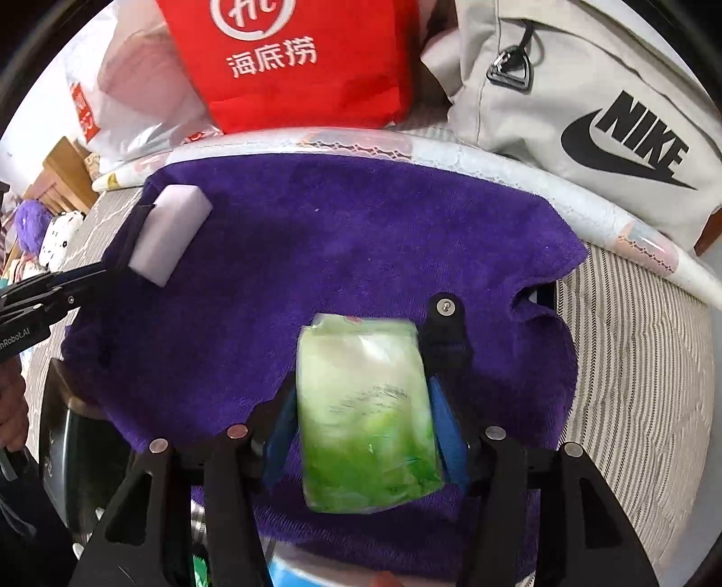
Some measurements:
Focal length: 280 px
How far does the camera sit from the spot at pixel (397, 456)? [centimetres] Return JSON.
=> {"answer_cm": 8.7}
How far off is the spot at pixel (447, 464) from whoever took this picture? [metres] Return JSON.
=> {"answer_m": 0.076}
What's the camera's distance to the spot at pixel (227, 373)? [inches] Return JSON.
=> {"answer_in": 5.8}
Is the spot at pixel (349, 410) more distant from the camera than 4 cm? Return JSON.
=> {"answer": true}
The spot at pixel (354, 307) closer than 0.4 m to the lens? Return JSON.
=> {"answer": true}
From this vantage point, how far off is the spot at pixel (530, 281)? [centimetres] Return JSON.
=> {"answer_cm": 12.1}
